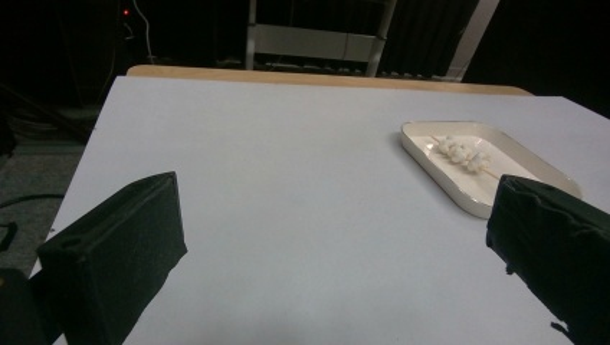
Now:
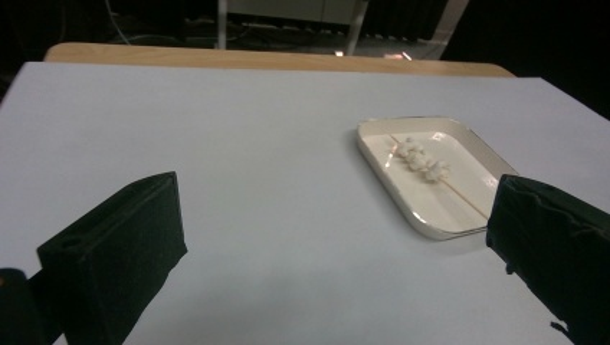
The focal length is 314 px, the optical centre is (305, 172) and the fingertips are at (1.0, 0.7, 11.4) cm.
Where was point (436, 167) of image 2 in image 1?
[477, 158]
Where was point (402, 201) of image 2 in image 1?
[450, 186]
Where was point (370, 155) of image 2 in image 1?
[416, 149]
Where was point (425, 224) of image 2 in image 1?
[476, 203]
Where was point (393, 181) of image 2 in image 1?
[441, 169]
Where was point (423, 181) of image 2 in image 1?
[465, 173]
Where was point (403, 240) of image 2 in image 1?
[453, 218]
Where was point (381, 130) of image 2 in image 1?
[422, 131]
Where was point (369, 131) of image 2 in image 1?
[411, 131]
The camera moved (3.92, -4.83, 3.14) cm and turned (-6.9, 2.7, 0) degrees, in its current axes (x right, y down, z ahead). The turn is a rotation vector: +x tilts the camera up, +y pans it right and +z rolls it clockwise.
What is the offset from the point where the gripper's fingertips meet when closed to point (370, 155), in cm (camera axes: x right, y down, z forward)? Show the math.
Same point in image 1: (416, 149)
Lens distortion: small
With the camera's turn undone = (416, 149) rotated by (6.9, -2.7, 0) degrees = (401, 111)
Shift in y = 111 − 155 = -44 px
Pixels from centre = 111 − 172 = -61 px
Depth = (focal length × move down − pixels from centre × move ahead) ÷ shift = (314 × (-4.83) − (-61) × 3.14) ÷ (-44) = (-1516.62 − (-191.54)) ÷ (-44) = -1325.08 ÷ (-44) = 30.1 cm
Right of the camera = (x − centre x) × depth ÷ focal length = (370 − 305) × 30.1 ÷ 314 = 6.2 cm
Down from the camera = (y − centre y) × depth ÷ focal length = (155 − 172) × 30.1 ÷ 314 = -1.6 cm
From the fingertips = (right, down, depth) − fingertips = (6.2, -1.6, 30.1) − (1.0, 0.7, 11.4) = (5.2, -2.3, 18.7) cm
Between the fingers? no
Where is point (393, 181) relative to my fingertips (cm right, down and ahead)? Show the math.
Same point in image 1: (441, 169)
Lens distortion: small
With the camera's turn undone = (441, 169) rotated by (6.9, -2.7, 0) degrees = (425, 131)
Shift in y = 131 − 181 = -50 px
Pixels from centre = 131 − 172 = -41 px
Depth = (focal length × move down − pixels from centre × move ahead) ÷ shift = (314 × (-4.83) − (-41) × 3.14) ÷ (-50) = (-1516.62 − (-128.74)) ÷ (-50) = -1387.88 ÷ (-50) = 27.8 cm
Right of the camera = (x − centre x) × depth ÷ focal length = (393 − 305) × 27.8 ÷ 314 = 7.8 cm
Down from the camera = (y − centre y) × depth ÷ focal length = (181 − 172) × 27.8 ÷ 314 = 0.8 cm
From the fingertips = (right, down, depth) − fingertips = (7.8, 0.8, 27.8) − (1.0, 0.7, 11.4) = (6.8, 0.1, 16.4) cm
Between the fingers? no
